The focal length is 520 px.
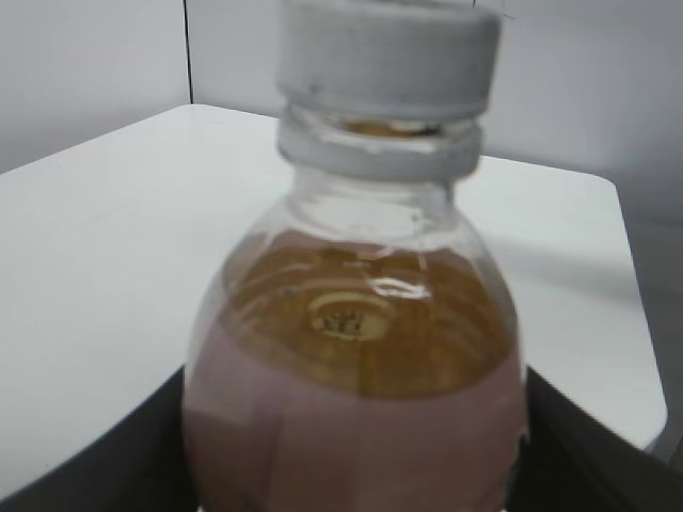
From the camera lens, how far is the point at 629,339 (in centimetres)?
33.6

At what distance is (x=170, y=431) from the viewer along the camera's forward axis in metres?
0.089

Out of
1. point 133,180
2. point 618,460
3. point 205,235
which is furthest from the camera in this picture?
point 133,180

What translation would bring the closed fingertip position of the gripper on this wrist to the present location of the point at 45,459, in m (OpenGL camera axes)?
(-0.132, -0.061, -0.111)

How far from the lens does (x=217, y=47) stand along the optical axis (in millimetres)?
678

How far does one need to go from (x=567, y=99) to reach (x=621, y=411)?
38.8 cm

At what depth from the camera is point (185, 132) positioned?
0.612 m

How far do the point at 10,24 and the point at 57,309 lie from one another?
348 millimetres

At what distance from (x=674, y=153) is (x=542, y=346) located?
1.163ft

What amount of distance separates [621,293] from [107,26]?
1.921ft

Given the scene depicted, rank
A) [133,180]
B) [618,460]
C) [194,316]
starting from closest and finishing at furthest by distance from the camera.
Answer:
1. [618,460]
2. [194,316]
3. [133,180]

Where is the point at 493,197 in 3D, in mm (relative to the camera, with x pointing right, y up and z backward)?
(149, 40, -516)

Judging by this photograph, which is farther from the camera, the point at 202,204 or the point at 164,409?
the point at 202,204

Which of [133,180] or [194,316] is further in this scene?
[133,180]

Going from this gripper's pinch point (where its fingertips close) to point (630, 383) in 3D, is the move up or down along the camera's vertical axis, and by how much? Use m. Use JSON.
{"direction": "down", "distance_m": 0.047}

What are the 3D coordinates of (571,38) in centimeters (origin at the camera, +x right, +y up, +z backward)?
(23.6, 20.5, -54.3)

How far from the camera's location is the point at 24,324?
30.7cm

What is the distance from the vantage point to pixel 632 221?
0.600 meters

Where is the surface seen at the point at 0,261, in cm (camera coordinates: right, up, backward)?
(-23.1, -1.6, -36.0)

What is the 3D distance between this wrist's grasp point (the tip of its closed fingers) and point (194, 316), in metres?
0.226

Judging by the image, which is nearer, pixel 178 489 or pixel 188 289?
pixel 178 489

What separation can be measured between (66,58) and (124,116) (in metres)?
0.098

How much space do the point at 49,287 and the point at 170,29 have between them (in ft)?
1.457

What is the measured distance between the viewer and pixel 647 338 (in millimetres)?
338

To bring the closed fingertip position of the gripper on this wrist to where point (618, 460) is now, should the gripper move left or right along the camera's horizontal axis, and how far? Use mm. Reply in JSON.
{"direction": "right", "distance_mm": 38}

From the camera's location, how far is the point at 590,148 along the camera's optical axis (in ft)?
1.913

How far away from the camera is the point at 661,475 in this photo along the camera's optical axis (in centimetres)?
7.4
